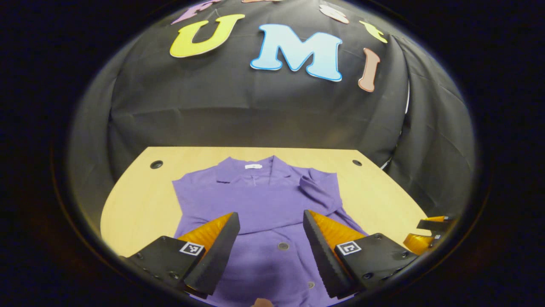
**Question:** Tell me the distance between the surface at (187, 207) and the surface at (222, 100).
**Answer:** 17.5 inches

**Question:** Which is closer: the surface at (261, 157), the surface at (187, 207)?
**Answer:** the surface at (187, 207)

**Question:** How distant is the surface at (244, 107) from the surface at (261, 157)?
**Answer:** 9.3 inches

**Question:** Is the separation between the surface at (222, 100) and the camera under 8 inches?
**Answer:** no

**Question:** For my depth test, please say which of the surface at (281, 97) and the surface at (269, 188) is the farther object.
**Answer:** the surface at (281, 97)

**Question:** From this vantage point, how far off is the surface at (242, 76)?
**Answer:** 17.1 inches

